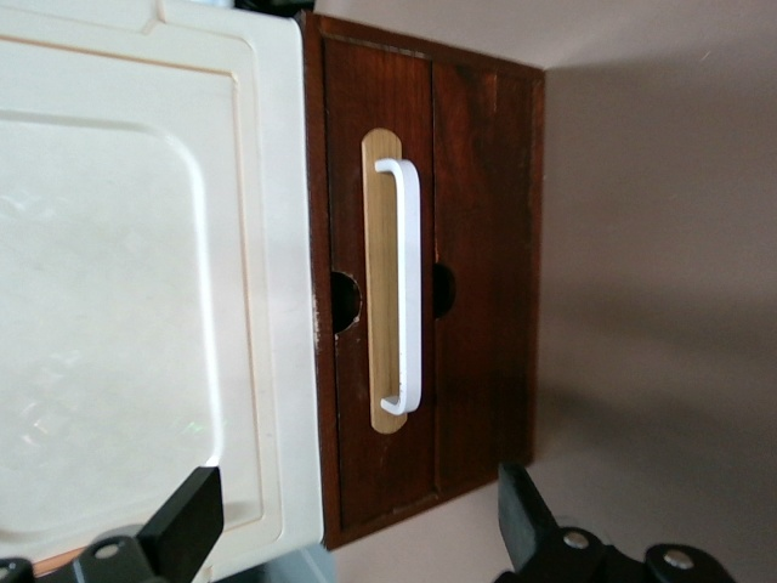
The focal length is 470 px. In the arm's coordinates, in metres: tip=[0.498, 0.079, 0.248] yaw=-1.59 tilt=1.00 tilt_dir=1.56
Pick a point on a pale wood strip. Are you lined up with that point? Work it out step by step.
Pale wood strip: at (384, 282)
Spot straight below the gripper: (701, 340)
Offset right in the picture ≈ -0.131 m
Offset up in the picture ≈ 0.035 m
Picture right, in the arm's axes = (cos(yaw), sin(yaw)) = (cos(-1.59), sin(-1.59)) = (-0.019, -1.000)
Picture up, in the arm's axes = (-sin(yaw), cos(yaw)) = (1.000, -0.019)
Move = offset right * picture right + offset up * picture up = -0.131 * (-0.019, -1.000) + 0.035 * (1.000, -0.019) = (0.037, 0.130) m
Goal = tip + move = (0.498, 0.079) + (0.037, 0.130) = (0.535, 0.209) m
Length of the move = sqrt(0.037^2 + 0.130^2) = 0.135 m
Lined up (within 0.02 m)? 0.135 >= 0.02, so no
